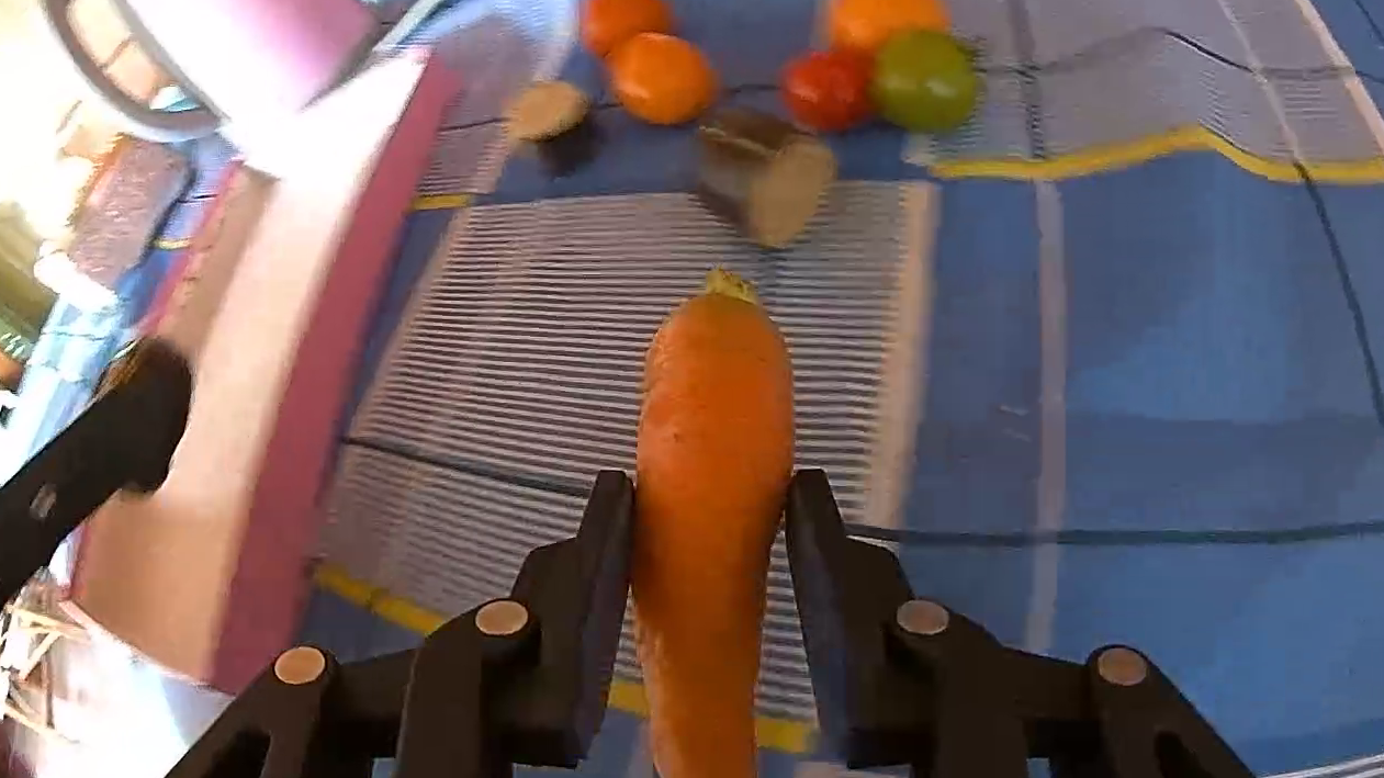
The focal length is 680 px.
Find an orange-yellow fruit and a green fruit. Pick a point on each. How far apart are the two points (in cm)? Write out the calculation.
Orange-yellow fruit: pixel (665, 79), depth ≈ 22.9 cm
Green fruit: pixel (927, 85), depth ≈ 18.5 cm
Gap in the image plane ≈ 8.1 cm
Depth gap = 22.9 − 18.5 = 4.4 cm
Distance = √(gap in the image plane² + depth gap²) = √(8.1² + 4.4²) = 9.2 cm
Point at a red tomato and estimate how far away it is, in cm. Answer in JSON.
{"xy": [823, 85], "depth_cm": 20.4}
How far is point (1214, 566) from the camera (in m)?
0.10
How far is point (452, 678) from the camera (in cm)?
6.4
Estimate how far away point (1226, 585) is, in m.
0.10
